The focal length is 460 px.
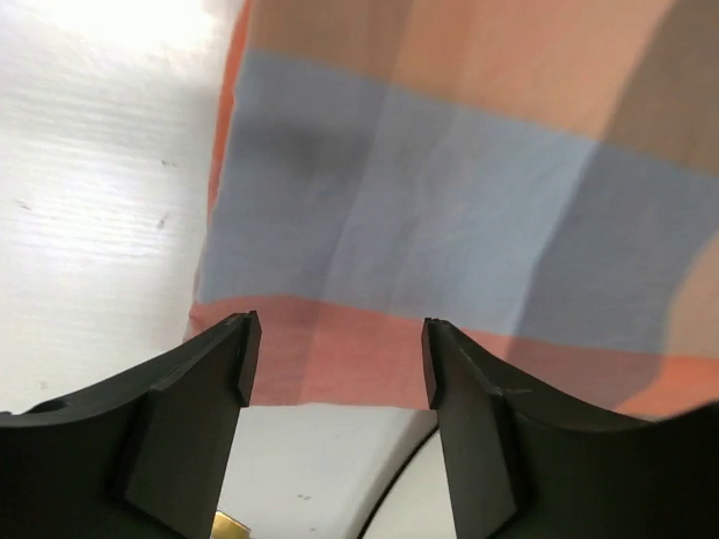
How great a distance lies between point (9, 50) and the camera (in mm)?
154

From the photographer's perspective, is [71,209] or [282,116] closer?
[282,116]

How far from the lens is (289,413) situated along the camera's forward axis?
263 millimetres

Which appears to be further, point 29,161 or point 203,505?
point 29,161

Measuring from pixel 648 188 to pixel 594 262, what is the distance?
0.042 m

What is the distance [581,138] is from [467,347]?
0.430 feet

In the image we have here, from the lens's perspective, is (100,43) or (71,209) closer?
(100,43)

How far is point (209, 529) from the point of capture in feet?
0.373

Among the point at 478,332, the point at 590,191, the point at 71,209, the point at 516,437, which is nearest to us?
the point at 516,437

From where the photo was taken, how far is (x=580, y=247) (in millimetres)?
225

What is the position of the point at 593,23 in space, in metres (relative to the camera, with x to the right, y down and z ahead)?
(0.087, -0.092, 0.170)

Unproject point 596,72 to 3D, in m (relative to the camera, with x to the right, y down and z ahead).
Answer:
(0.095, -0.079, 0.182)

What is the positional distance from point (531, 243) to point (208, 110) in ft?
0.508

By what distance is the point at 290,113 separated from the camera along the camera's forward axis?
0.159 metres

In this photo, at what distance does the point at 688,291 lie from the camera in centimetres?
25.5

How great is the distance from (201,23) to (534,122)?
5.23 inches

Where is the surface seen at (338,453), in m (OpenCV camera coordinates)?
(-0.014, 0.118, 0.288)

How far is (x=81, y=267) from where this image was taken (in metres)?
0.196

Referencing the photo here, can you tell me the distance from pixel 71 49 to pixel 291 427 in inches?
8.35

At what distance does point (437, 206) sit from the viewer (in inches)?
7.83

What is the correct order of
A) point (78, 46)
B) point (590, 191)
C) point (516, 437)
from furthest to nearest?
point (590, 191) > point (78, 46) > point (516, 437)

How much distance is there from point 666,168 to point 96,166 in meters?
0.250

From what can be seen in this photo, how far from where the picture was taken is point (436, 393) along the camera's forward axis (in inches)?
5.35
